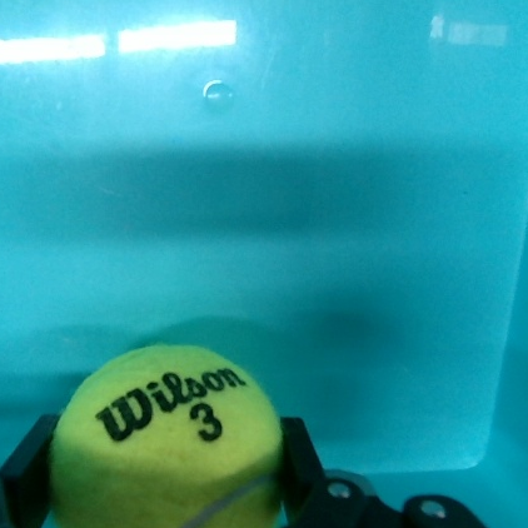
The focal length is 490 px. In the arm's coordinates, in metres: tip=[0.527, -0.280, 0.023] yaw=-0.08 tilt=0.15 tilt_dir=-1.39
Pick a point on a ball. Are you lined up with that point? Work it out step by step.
Ball: at (167, 454)
Where the gripper would land: (176, 401)
Gap right in the picture ≈ -0.001 m
Gap up in the picture ≈ 0.026 m (measured in the arm's xy plane; from this camera angle, the point appears below the landing spot)
Picture right, in the arm's axes = (cos(yaw), sin(yaw)) = (cos(-0.08), sin(-0.08)) = (0.997, -0.080)
Picture up, in the arm's axes = (-sin(yaw), cos(yaw)) = (0.080, 0.997)
Move = gap right × picture right + gap up × picture up = -0.001 × (0.997, -0.080) + 0.026 × (0.080, 0.997) = (0.001, 0.026) m
Target = tip + move = (0.527, -0.280) + (0.001, 0.026) = (0.528, -0.254) m
Length of the move = √(0.001² + 0.026²) = 0.026 m
Lined up (within 0.02 m)? 0.026 ≥ 0.02, so no
